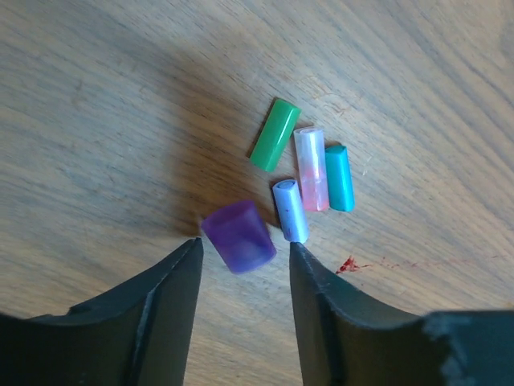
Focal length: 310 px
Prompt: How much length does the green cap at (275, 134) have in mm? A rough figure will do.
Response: 30 millimetres

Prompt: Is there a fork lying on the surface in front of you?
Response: No, there is no fork in view.

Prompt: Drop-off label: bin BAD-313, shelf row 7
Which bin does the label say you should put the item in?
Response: Bin BAD-313

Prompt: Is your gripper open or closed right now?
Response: It is open

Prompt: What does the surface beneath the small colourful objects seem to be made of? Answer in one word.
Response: Wood

